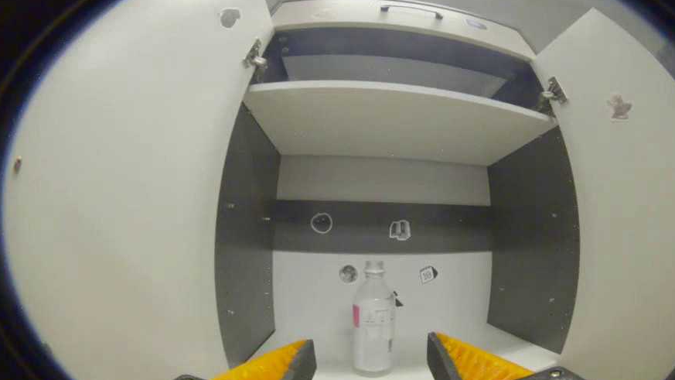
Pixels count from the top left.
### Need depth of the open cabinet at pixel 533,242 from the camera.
0.350 metres

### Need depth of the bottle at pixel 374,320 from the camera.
0.291 metres

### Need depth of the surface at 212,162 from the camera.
0.241 metres

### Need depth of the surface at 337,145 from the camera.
0.518 metres

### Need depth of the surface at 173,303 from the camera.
0.153 metres

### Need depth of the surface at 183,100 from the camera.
0.174 metres

